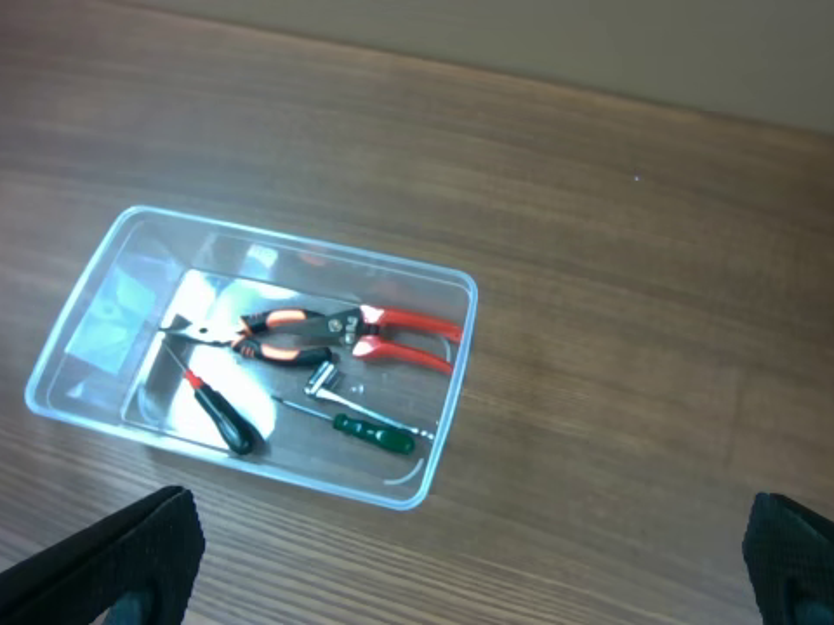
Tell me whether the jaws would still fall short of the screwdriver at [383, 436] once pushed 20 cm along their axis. yes
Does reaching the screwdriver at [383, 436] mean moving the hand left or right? left
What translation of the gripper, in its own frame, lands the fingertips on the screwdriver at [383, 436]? left: 7.8 cm, then down: 22.6 cm, then forward: 32.0 cm
